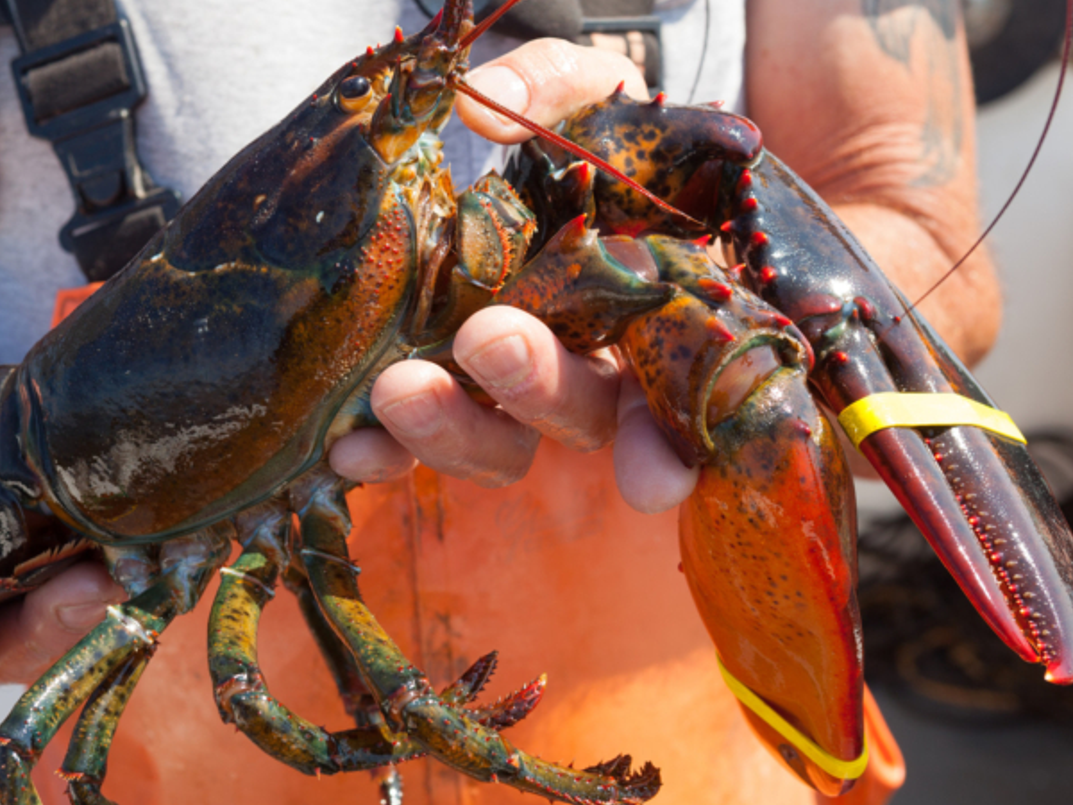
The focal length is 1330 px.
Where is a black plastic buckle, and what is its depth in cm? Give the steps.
Position in the image: (101, 156)
Endpoints: (76, 36), (120, 267)
Span in the image = √((120 - 76)² + (267 - 36)²) = 235 px
Actual span ≈ 8.0 cm
Distance = focal length × actual span / span in the image = 1330 × 8.0 / 235 = 45.3 cm
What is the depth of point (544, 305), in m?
0.358
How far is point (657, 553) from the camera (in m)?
0.444
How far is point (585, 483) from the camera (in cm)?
43.2
